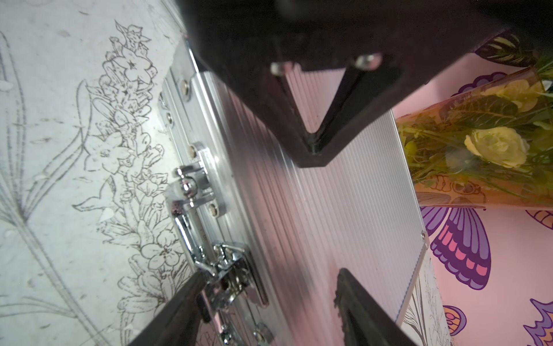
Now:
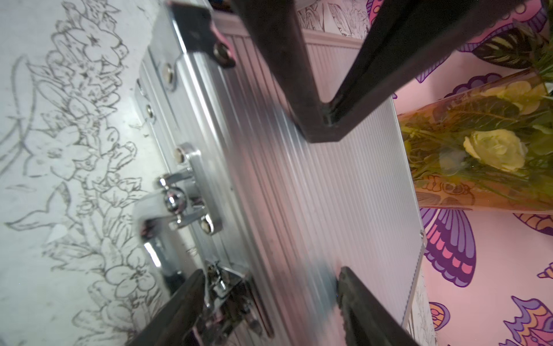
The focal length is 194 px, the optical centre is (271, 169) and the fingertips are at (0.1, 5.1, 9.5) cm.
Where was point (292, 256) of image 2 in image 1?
[283, 235]
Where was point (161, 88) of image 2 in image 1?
[179, 99]
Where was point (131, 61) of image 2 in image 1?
[159, 79]
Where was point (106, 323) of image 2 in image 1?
[142, 289]
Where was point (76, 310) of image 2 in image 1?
[120, 276]
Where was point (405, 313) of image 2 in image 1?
[402, 306]
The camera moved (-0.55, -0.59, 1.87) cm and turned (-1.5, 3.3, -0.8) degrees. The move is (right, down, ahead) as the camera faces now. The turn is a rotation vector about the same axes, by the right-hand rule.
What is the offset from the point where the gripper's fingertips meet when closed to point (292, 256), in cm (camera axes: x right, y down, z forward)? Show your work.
Match in image 1: (283, 235)
Lens distortion: small
Corrected for the turn = (283, 235) rotated by (1.5, -3.3, 0.8) degrees = (271, 229)
Parallax in y = 229 − 256 = -27 px
Pixels from centre = 229 − 169 = 60 px
Depth = (focal length × move down − pixels from centre × move ahead) ÷ parallax = (194 × (-0.59) − 60 × 1.87) ÷ (-27) = (-114.46 − 112.2) ÷ (-27) = -226.66 ÷ (-27) = 8.4 cm
Right of the camera ≈ 0.9 cm
Down from the camera ≈ 3.5 cm
Offset = (right, down, depth) − fingertips = (0.9, 3.5, 8.4) − (0.1, 5.1, 9.5) = (0.8, -1.6, -1.1) cm
If I closed now, would that point be between the fingertips? no
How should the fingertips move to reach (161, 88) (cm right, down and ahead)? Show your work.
Match in image 1: (179, 99)
Lens distortion: small
Corrected for the turn = (179, 99) rotated by (1.5, -3.3, 0.8) degrees = (165, 90)
Parallax in x = 165 − 161 = 4 px, too small to triangulate
Depth ≈ 7.7 cm
Right of the camera ≈ -4.4 cm
Down from the camera ≈ -3.0 cm
Offset = (right, down, depth) − fingertips = (-4.4, -3.0, 7.7) − (0.1, 5.1, 9.5) = (-4.5, -8.1, -1.8) cm
If I closed now, would that point be between the fingertips? no
